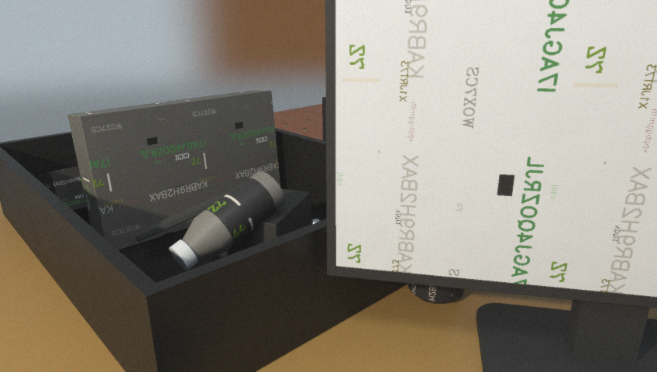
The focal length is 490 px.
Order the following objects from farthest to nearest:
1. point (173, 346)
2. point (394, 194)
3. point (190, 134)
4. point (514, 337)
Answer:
point (190, 134) > point (514, 337) > point (394, 194) > point (173, 346)

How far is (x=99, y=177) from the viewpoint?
0.64 metres

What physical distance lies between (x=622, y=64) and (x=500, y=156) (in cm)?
10.8

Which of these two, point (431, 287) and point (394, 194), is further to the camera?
point (431, 287)

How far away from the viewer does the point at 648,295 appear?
41.6cm

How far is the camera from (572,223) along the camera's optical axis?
1.340ft

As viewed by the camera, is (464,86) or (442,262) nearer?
(464,86)

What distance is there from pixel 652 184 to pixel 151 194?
0.59 metres

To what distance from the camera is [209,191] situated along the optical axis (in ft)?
2.47

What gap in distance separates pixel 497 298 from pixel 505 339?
9.0 cm

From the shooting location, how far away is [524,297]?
0.57 metres

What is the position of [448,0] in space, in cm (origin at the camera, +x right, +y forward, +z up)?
(9.2, 37.1, 14.1)

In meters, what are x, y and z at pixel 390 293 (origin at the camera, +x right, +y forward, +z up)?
(0.073, 0.577, -0.127)

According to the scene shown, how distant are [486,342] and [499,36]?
0.29 meters

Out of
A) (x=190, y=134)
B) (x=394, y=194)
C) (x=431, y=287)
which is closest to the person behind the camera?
(x=394, y=194)

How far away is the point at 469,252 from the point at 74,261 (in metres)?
0.39

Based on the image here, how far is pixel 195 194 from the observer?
73.9cm

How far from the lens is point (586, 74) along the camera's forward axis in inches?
14.52

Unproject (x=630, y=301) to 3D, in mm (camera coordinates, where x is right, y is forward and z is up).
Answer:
(261, 421, -99)

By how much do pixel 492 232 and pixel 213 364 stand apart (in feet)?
0.87

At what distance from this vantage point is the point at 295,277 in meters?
0.46

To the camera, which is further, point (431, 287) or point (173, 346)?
point (431, 287)

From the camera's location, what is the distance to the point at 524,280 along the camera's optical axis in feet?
1.42
